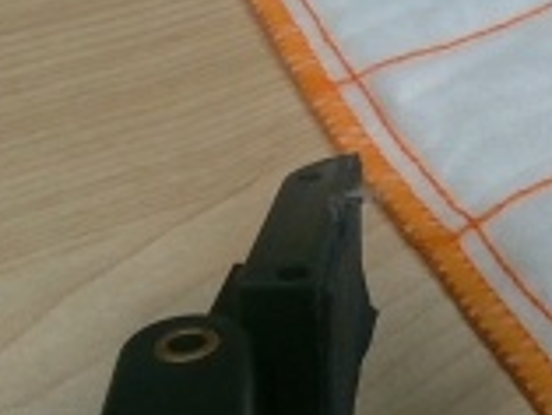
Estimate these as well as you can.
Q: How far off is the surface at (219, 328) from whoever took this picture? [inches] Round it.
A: 3
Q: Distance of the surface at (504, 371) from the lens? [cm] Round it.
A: 13
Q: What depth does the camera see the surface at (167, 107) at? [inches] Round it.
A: 7
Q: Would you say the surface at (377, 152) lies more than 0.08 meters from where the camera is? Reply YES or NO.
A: YES
